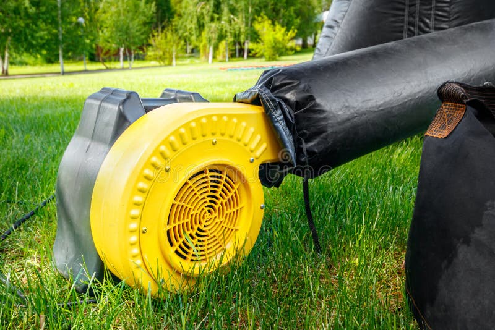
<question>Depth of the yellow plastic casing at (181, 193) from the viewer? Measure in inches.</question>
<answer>49.1 in</answer>
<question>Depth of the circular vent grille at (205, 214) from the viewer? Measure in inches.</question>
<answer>49.3 in</answer>
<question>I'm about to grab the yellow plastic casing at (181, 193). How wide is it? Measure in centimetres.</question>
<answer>43.6 cm</answer>
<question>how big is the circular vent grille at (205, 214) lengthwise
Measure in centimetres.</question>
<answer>20.6 cm</answer>
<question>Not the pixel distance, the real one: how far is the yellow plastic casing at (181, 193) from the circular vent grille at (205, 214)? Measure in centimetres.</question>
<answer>6.4 cm</answer>
